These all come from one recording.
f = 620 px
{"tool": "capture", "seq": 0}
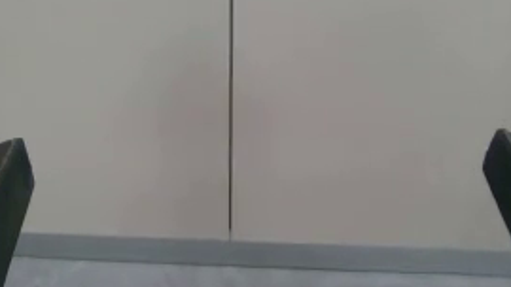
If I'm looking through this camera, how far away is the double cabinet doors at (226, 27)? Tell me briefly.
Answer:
Roughly 68.8 centimeters from the viewpoint.
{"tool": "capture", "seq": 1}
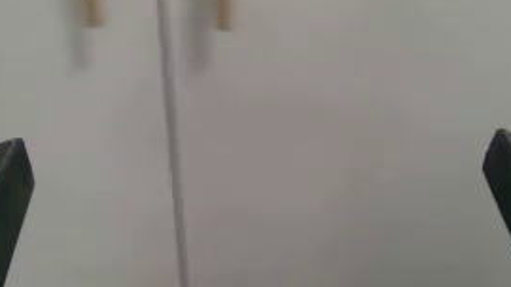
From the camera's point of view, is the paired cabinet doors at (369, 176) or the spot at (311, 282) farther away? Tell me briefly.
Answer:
The spot at (311, 282) is further.
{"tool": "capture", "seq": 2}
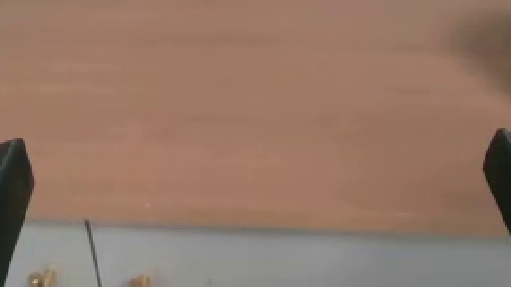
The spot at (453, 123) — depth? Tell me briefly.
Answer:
Approximately 53.3 centimeters.
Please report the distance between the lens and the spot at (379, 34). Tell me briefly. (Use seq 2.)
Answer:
It's 67.1 centimeters away.
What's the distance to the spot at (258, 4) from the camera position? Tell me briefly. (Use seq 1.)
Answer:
Somewhere near 40.4 centimeters.
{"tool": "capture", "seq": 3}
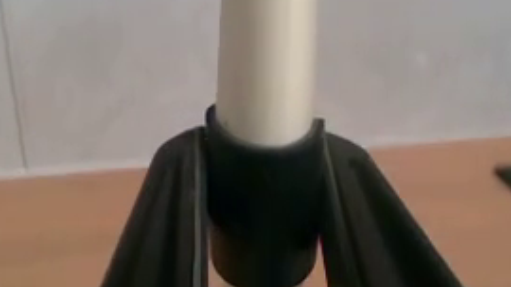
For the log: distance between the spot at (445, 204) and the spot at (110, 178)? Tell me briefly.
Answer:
It comes to 33.0 centimeters.
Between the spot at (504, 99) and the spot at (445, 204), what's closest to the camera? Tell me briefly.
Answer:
The spot at (445, 204) is closer.
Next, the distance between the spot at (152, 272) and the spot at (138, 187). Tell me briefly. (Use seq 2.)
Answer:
Looks like 9.0 centimeters.
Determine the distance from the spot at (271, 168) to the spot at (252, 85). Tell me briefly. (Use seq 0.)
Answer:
That's roughly 13.2 centimeters.
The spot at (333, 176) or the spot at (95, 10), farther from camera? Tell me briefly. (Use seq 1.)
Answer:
the spot at (333, 176)
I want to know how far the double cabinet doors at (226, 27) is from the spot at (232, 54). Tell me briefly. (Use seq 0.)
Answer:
Roughly 3.4 centimeters.
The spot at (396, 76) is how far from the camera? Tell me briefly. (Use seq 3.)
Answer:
61.3 centimeters or so.
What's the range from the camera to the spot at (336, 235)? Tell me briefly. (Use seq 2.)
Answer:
The depth is 46.2 centimeters.
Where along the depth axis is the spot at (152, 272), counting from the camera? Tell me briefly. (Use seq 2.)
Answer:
Looks like 49.4 centimeters.
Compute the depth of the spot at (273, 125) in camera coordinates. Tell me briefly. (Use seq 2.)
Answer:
I'd estimate 51.8 centimeters.
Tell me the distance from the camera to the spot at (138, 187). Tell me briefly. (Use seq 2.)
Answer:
About 44.3 centimeters from the camera.
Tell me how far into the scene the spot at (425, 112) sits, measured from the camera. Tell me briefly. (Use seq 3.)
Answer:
It's about 64.5 centimeters away.
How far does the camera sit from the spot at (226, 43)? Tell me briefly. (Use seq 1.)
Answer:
Somewhere near 42.2 centimeters.
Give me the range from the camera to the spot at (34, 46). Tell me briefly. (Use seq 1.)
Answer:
The depth is 42.1 centimeters.
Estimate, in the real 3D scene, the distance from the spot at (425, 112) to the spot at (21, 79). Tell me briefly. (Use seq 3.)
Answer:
It's about 41.1 centimeters.
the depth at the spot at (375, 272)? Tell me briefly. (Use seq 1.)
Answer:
I'd estimate 57.2 centimeters.
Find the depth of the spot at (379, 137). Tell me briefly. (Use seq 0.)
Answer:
That's 78.5 centimeters.
